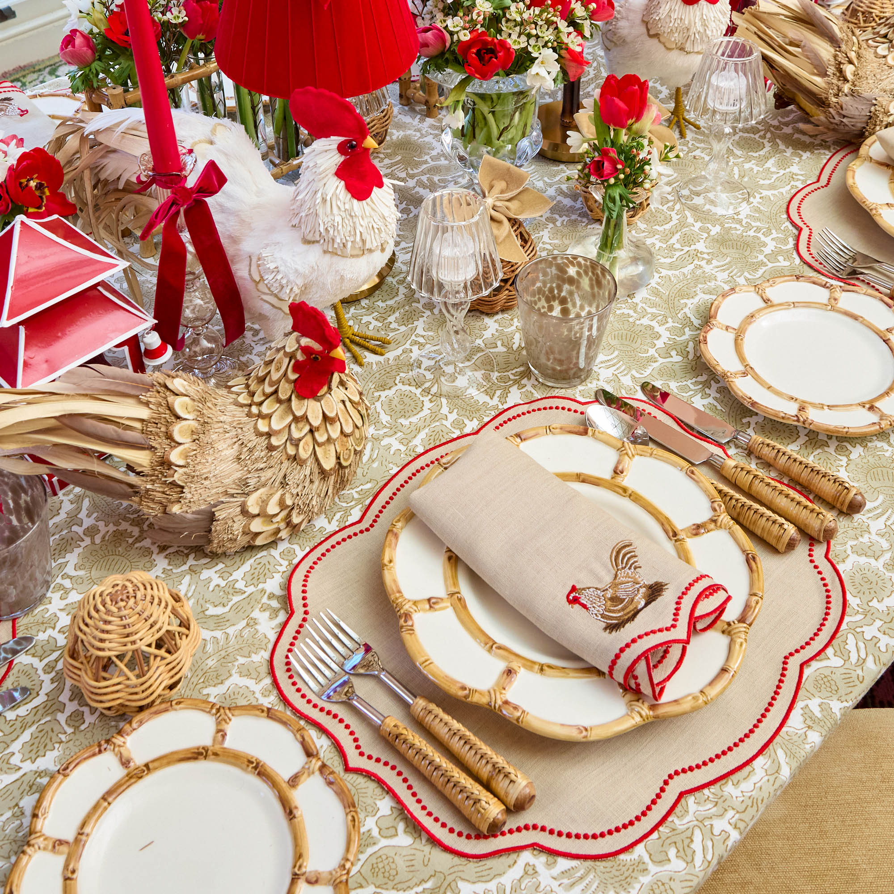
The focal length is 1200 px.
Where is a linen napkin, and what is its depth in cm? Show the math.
Pixel: (570, 563)
Edge pixels: (441, 474), (685, 646)
Apparent span = sqrt((685 - 441)^2 + (646 - 474)^2) = 299 px
True span: about 21.0 cm
Distance = focal length * true span / apparent span = 1200 * 21.0 / 299 = 84.3 cm
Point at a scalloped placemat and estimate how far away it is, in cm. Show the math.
Pixel: (561, 772)
Edge pixels: (271, 656), (785, 718)
Apparent span = sqrt((785 - 271)^2 + (718 - 656)^2) = 518 px
True span: about 35.6 cm
Distance = focal length * true span / apparent span = 1200 * 35.6 / 518 = 82.5 cm
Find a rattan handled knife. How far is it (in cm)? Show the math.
Pixel: (732, 470)
Edge pixels: (596, 390), (836, 533)
Apparent span = sqrt((836 - 596)^2 + (533 - 390)^2) = 279 px
True span: about 21.9 cm
Distance = focal length * true span / apparent span = 1200 * 21.9 / 279 = 94.2 cm
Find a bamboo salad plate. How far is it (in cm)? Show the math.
Pixel: (529, 656)
Edge pixels: (406, 648), (749, 541)
Apparent span = sqrt((749 - 406)^2 + (648 - 541)^2) = 359 px
True span: about 25.6 cm
Distance = focal length * true span / apparent span = 1200 * 25.6 / 359 = 85.6 cm
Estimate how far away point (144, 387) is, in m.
0.87
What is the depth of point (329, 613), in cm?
87.4
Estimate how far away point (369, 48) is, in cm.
98.8
